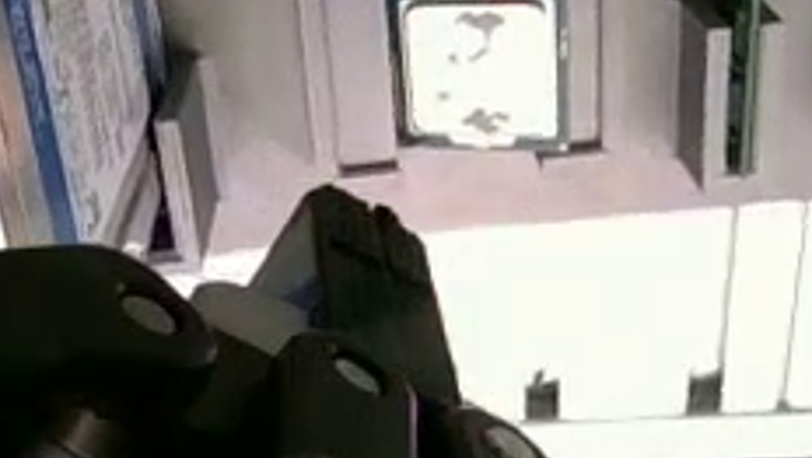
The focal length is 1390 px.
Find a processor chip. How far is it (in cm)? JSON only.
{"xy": [477, 40], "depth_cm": 28.4}
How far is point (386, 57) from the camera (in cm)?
28.7
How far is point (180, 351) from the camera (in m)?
0.11
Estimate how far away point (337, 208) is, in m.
0.17
